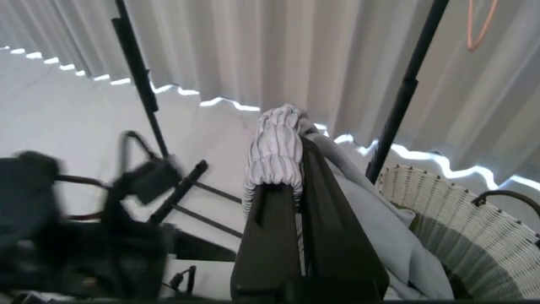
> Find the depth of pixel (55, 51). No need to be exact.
about 2.0 metres
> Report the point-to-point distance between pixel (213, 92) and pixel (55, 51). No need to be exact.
about 1.3 metres
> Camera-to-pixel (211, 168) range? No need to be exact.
about 1.3 metres
